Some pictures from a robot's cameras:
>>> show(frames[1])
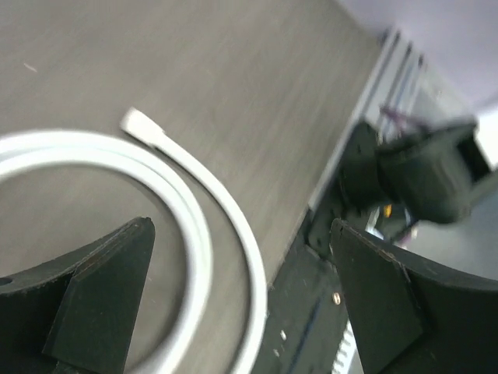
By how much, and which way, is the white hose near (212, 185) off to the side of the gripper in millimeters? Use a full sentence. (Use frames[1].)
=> For the fingers to line up with the white hose near (212, 185), the hand should shift 32 mm left.
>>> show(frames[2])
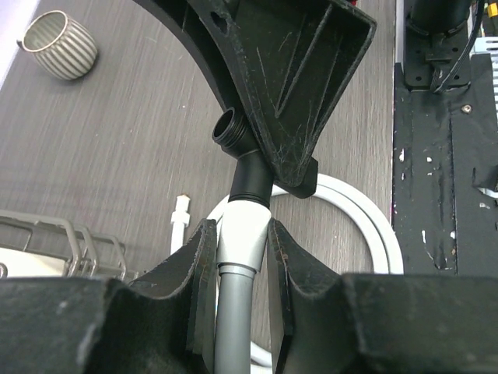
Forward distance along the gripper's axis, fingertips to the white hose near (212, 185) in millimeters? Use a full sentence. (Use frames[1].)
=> Moving straight along its axis, the tool tip reaches the level of the white hose near (212, 185) after 113 mm.
